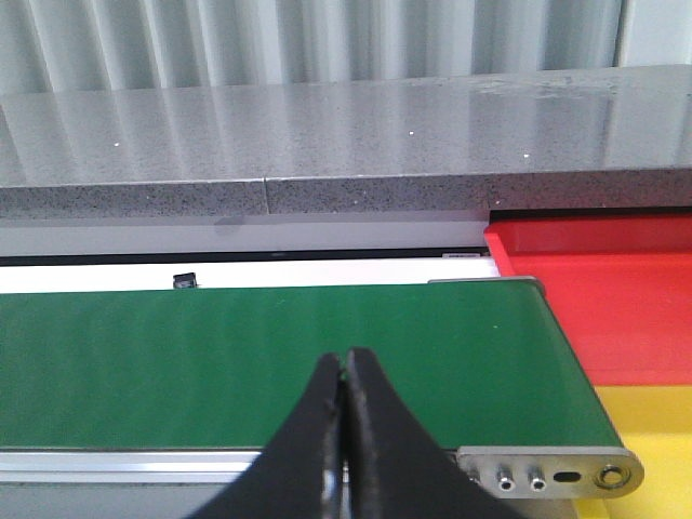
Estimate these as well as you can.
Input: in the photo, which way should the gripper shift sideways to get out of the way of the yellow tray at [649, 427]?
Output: left
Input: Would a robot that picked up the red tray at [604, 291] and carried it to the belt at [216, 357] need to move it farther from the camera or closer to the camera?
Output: closer
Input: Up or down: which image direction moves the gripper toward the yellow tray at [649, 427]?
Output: down
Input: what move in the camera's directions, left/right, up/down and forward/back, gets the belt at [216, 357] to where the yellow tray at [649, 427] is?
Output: right by 0.262 metres, then down by 0.045 metres, then forward by 0.010 metres
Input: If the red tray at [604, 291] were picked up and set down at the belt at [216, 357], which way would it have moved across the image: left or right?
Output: left
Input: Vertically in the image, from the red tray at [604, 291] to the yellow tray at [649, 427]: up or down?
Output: down
